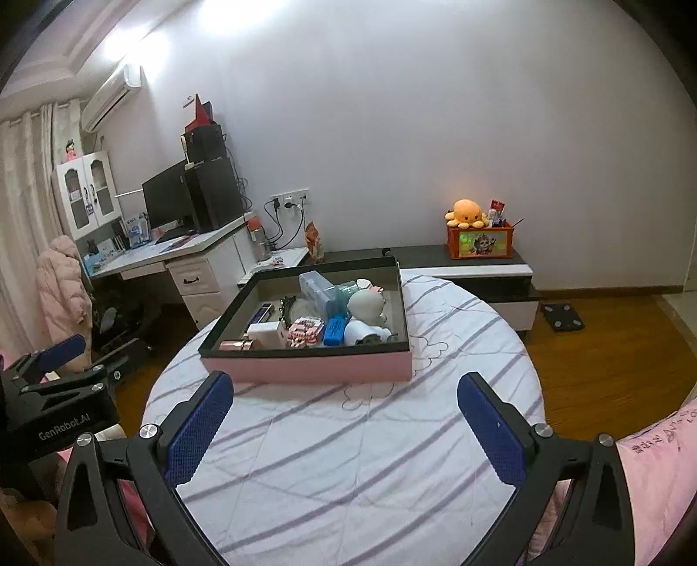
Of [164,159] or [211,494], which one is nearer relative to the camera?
[211,494]

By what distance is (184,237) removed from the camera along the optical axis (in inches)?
53.24

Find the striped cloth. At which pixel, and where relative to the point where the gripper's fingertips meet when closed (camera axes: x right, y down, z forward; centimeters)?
(348, 456), offset (0.4, 11.9, 10.2)

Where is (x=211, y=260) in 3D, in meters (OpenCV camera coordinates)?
(-0.630, -0.184, 1.174)

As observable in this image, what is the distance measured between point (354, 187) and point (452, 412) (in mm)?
1318

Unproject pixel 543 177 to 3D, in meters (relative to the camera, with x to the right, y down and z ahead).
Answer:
(1.109, -0.669, 1.069)

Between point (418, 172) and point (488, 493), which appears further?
point (418, 172)

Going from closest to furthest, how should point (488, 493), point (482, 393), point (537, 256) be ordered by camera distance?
point (482, 393) → point (488, 493) → point (537, 256)

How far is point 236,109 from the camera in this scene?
119.0cm

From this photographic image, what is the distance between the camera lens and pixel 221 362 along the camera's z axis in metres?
0.331

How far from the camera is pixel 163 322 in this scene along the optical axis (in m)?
2.077

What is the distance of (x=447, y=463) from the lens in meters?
0.201

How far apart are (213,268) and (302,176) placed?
693 millimetres

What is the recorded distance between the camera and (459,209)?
113.1 centimetres

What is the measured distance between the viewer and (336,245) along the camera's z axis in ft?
5.097

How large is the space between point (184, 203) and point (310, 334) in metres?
1.522

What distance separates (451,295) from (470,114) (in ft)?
3.905

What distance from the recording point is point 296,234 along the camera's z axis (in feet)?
5.112
